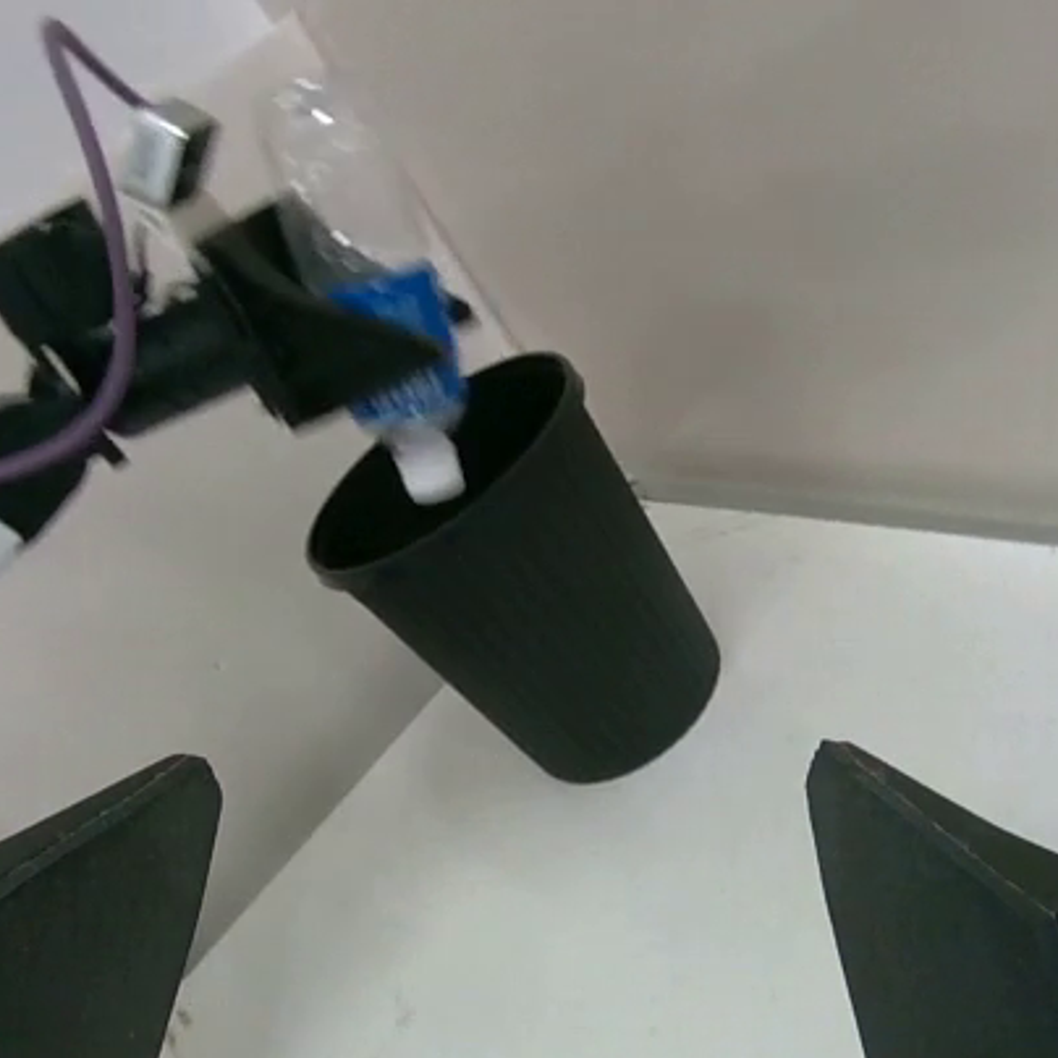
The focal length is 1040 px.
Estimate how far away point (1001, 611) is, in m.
0.717
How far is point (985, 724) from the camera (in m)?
0.659
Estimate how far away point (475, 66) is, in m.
0.815
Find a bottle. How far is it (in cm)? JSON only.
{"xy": [352, 223], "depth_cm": 51.6}
